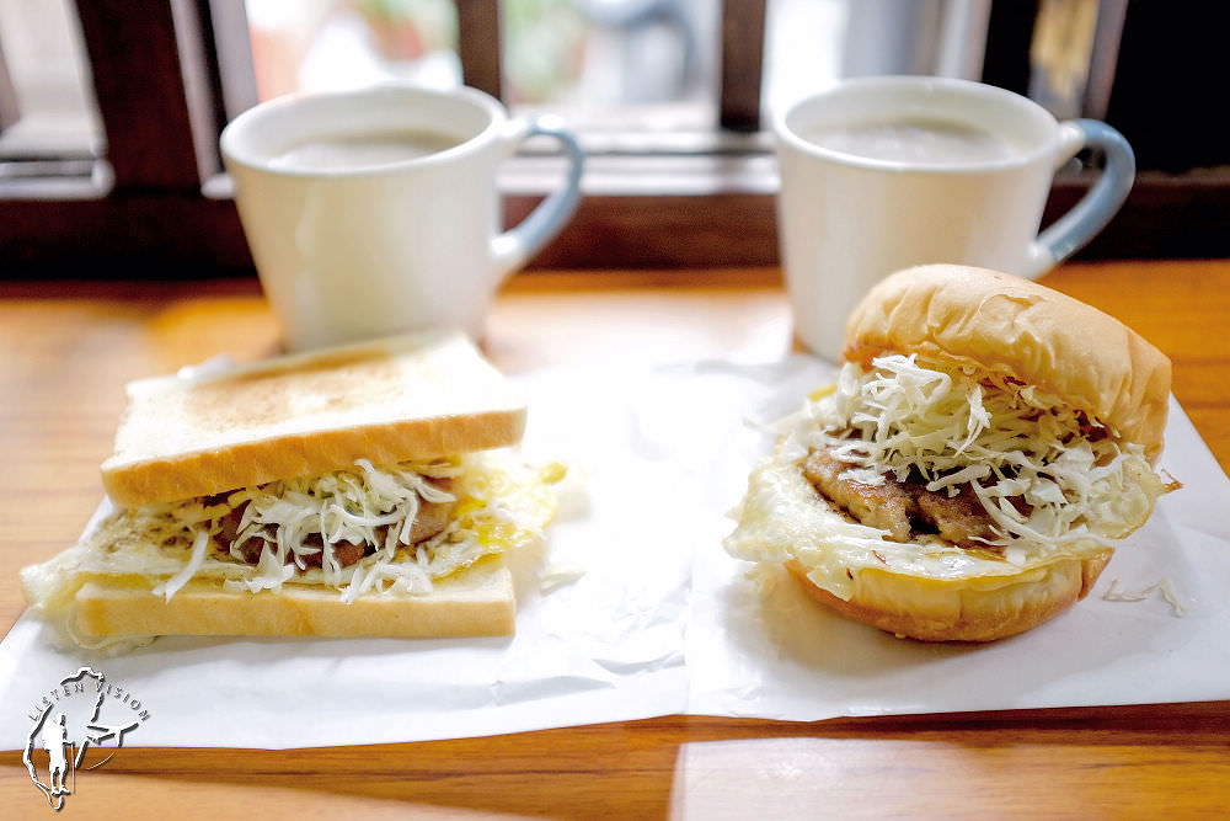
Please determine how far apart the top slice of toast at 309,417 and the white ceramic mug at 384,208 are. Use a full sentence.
Between the top slice of toast at 309,417 and the white ceramic mug at 384,208, the distance is 7.3 cm.
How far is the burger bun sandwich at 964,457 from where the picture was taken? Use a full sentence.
In camera coordinates, the burger bun sandwich at 964,457 has a depth of 40.8 cm.
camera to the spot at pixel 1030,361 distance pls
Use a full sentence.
The spot at pixel 1030,361 has a depth from the camera of 39.1 cm.
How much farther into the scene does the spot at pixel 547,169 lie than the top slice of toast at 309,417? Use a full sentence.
Along the viewing axis, the spot at pixel 547,169 lies beyond the top slice of toast at 309,417 by 14.8 cm.
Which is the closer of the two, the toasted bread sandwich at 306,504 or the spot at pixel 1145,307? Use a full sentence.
Checking the toasted bread sandwich at 306,504 against the spot at pixel 1145,307, the one with less depth is the toasted bread sandwich at 306,504.
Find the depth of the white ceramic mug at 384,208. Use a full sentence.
Looking through the camera, the white ceramic mug at 384,208 is about 46.4 cm away.
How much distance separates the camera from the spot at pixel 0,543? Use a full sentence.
The distance between the lens and the spot at pixel 0,543 is 43.4 cm.
